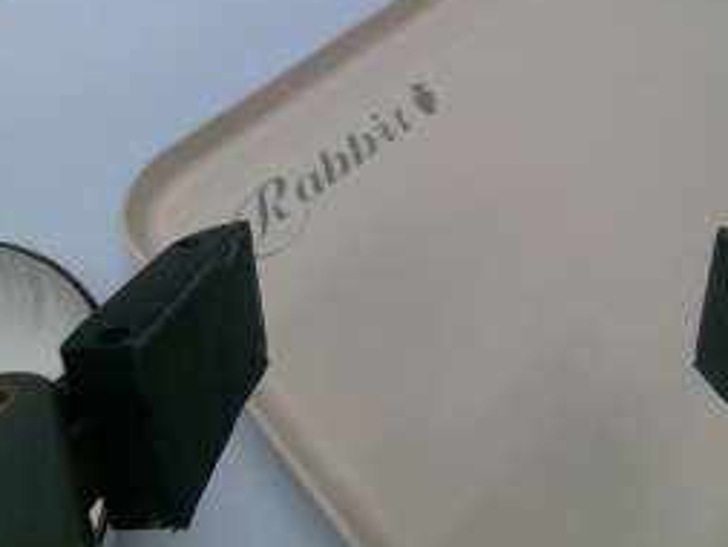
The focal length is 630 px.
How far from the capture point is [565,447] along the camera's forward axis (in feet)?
0.546

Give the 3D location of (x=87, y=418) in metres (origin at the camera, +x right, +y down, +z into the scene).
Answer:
(-0.032, 0.017, 0.078)

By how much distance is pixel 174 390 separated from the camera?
0.082 m

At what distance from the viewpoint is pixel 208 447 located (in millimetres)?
90

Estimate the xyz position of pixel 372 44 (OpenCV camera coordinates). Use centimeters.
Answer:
(0.5, -10.1, 27.8)

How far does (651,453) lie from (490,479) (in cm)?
4.4

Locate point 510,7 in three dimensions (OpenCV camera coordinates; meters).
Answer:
(0.066, -0.119, 0.275)

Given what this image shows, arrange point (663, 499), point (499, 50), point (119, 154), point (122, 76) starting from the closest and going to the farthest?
point (663, 499) < point (499, 50) < point (119, 154) < point (122, 76)

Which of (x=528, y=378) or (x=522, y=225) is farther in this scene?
(x=522, y=225)

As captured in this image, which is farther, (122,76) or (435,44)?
(122,76)

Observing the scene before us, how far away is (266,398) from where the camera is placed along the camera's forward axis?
19.7cm

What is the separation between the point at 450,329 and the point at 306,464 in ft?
0.193

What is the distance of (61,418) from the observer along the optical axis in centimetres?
7.3

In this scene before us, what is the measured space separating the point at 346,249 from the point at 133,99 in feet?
0.486

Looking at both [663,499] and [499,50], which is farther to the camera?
[499,50]

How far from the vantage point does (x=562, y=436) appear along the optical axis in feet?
0.552

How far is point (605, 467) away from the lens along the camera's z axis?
161 millimetres

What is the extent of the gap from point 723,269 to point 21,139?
1.004ft

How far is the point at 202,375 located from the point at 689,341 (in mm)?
145

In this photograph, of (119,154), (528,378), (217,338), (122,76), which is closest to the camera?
(217,338)

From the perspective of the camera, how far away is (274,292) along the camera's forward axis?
0.720ft

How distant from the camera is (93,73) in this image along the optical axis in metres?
0.323

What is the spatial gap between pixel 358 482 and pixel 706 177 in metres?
0.153
